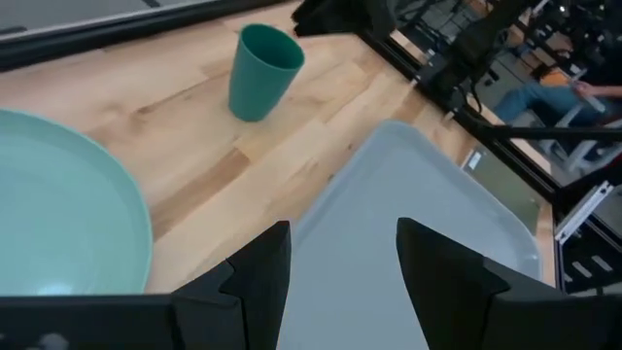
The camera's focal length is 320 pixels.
Prompt: Panning which way, right or left, would be a mistake if you want the plate at (76,237) centred in the shot?
Response: right

Prompt: Judging by the camera image, is 'the gripper is not to the left of the cup' false or true?
Response: true

Prompt: Pulling the plate at (76,237) toward the side edge of the photo it's closest to: right or left?
Response: left

